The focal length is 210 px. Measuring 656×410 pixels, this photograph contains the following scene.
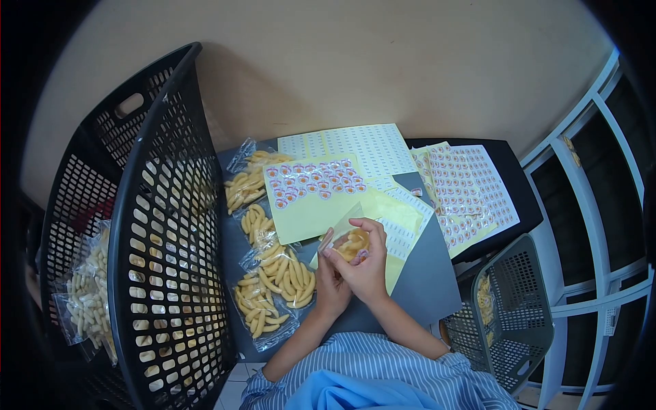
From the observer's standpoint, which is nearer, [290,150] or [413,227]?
[413,227]

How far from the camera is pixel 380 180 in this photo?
46.4 cm

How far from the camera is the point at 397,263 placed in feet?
1.31

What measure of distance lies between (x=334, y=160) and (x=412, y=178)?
188 mm

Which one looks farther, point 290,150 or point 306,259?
point 290,150

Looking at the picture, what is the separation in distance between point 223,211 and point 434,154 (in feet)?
2.01

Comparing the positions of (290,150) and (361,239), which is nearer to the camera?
(361,239)

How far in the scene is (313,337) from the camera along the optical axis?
29.3 cm

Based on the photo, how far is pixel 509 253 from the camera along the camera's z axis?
27.74 inches

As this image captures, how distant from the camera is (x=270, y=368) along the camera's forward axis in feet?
0.90

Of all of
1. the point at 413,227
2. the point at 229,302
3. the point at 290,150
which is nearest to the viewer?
the point at 229,302

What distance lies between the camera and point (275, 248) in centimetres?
36.1

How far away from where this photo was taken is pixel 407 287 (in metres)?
0.38

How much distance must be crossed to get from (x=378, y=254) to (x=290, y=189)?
225mm

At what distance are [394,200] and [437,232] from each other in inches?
4.75

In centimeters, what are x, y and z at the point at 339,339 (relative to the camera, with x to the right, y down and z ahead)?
(0.1, 20.9, 31.1)

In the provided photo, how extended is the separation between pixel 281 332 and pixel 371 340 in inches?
6.48

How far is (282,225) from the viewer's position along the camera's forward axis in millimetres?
378

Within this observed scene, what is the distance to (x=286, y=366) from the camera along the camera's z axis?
27.1cm

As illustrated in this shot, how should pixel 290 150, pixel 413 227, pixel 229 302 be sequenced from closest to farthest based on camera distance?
pixel 229 302 → pixel 413 227 → pixel 290 150

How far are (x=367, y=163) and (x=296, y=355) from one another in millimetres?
424

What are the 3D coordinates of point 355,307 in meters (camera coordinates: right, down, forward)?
(0.030, 0.170, 0.363)

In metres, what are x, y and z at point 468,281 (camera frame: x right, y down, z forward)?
(0.450, 0.228, 0.609)
